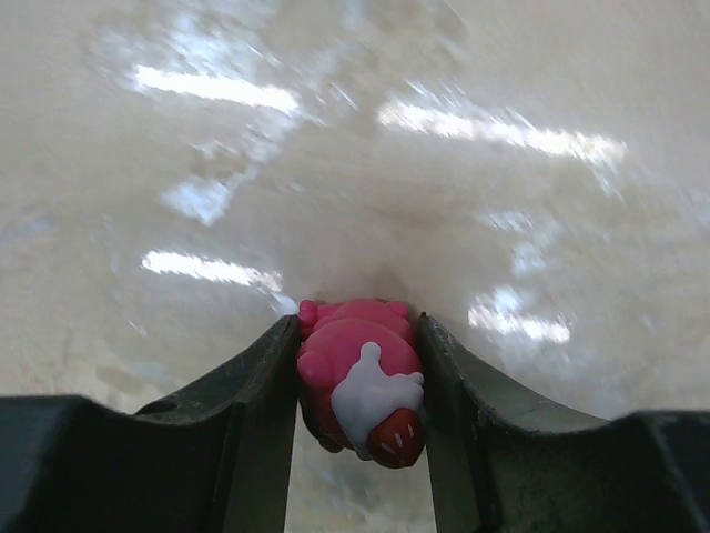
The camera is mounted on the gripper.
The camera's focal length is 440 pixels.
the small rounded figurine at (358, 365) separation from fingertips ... 4.0 cm
